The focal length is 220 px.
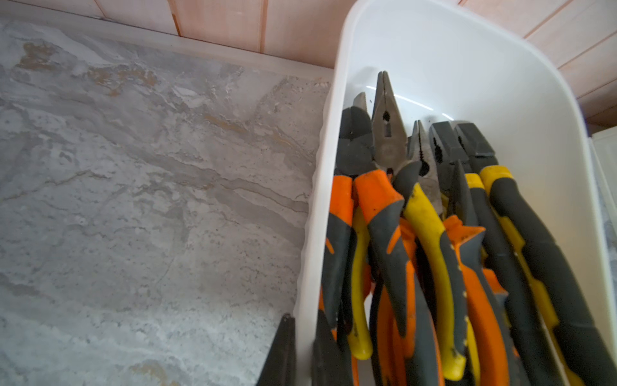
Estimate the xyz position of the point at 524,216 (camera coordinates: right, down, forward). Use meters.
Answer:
(0.121, 0.009, 0.118)

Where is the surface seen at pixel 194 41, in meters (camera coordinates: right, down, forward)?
(-0.081, -0.110, 0.162)

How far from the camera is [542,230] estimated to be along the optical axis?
0.366 feet

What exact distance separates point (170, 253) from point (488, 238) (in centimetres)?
18.2

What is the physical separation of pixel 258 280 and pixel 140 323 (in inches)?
2.54

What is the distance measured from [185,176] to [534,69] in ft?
0.771

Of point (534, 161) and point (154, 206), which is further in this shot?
point (534, 161)

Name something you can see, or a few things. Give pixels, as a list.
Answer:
- pliers (430, 234)
- storage box (328, 151)

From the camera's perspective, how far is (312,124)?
0.168m

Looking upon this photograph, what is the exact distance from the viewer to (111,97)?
0.137m

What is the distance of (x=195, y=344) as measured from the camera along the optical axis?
12.1 centimetres

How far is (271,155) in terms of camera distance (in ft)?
0.508

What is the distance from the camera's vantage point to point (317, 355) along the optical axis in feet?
0.223

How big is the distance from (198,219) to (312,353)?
0.331 feet

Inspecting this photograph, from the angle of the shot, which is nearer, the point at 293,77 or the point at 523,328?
the point at 523,328

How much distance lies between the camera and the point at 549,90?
0.461 feet

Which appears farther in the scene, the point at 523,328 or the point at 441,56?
the point at 441,56

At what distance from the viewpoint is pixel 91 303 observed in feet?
0.371
